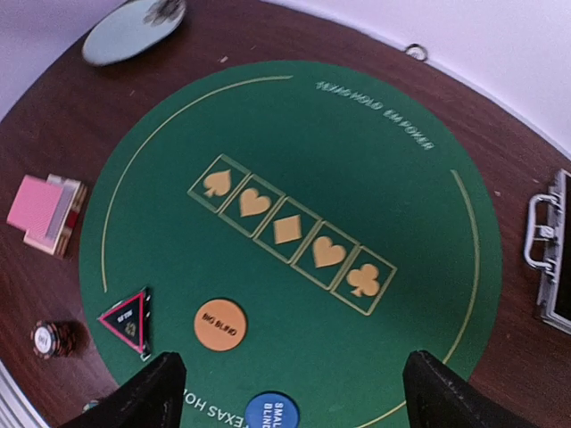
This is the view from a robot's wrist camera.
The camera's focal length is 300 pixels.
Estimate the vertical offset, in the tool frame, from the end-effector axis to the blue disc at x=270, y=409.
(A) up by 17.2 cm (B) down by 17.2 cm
B
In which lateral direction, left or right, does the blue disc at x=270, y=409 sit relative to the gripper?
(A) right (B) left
B
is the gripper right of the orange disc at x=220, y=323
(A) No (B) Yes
B
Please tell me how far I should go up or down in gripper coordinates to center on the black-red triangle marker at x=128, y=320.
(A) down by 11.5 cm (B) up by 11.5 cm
A
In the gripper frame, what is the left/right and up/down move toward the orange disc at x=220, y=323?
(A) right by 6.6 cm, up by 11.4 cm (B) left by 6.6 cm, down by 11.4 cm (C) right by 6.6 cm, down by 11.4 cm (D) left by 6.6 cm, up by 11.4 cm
B
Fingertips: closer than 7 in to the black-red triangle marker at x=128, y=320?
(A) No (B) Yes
A
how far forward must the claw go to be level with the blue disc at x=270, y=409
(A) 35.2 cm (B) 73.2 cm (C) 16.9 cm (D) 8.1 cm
D
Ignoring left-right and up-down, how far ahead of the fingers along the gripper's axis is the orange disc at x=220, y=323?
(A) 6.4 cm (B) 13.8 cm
B
